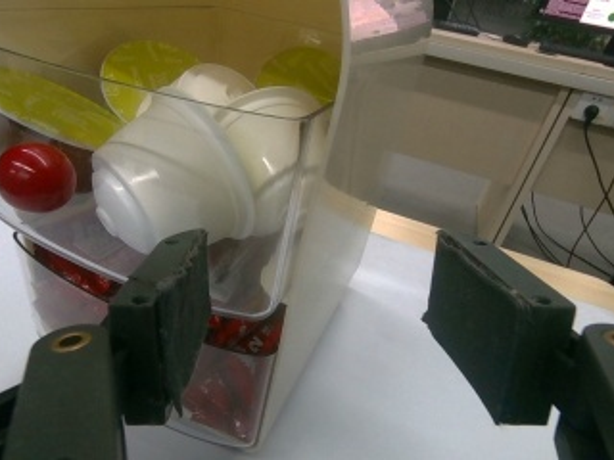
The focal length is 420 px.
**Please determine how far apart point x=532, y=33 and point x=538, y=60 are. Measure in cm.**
37.6 cm

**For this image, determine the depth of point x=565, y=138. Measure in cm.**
137.5 cm

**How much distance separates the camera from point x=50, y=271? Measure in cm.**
15.8 cm

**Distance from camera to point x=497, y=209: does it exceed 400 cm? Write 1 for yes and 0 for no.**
0

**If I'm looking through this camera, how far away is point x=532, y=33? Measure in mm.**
1610 mm

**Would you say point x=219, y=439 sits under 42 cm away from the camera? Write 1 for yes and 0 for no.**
1

